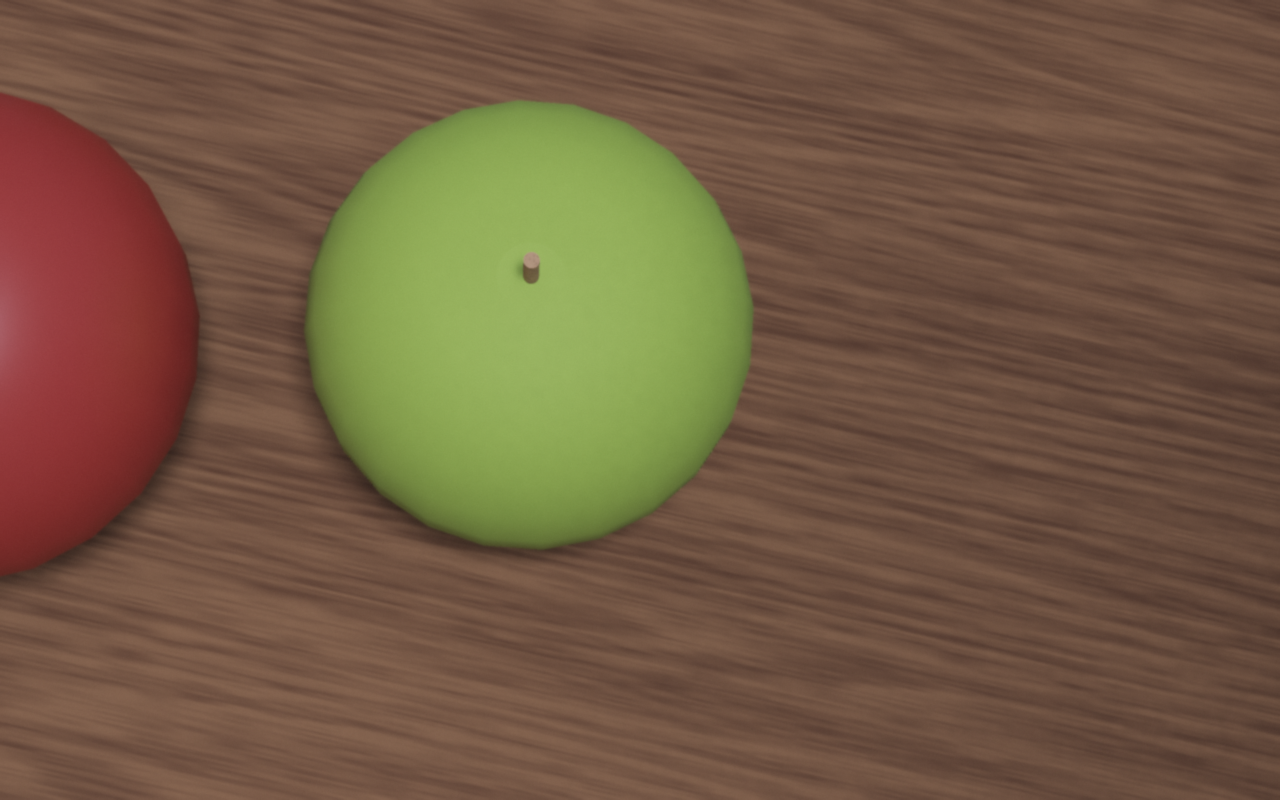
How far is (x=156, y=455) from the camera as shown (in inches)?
15.87

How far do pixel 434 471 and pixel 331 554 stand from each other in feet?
0.19

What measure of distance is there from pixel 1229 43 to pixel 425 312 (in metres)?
0.18

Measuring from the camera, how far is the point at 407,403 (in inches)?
15.17

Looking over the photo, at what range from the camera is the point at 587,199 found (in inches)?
15.19

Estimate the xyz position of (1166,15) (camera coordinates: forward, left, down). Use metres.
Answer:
(0.468, -0.100, -0.073)

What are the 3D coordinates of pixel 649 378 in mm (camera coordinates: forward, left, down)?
(385, -1, -3)

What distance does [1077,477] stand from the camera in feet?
1.48

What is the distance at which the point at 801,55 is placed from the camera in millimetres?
462

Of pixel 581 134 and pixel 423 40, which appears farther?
pixel 423 40

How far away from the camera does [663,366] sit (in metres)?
0.39

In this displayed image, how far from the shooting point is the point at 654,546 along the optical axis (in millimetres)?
443

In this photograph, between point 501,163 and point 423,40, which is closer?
point 501,163

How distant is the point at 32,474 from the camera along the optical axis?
379 mm

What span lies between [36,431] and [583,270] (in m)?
0.09

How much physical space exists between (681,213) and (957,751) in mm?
114

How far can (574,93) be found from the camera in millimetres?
459

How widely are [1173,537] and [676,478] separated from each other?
102 mm

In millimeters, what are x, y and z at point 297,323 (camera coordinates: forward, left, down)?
(448, 62, -14)

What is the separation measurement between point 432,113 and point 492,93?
12mm

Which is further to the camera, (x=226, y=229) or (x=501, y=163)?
(x=226, y=229)
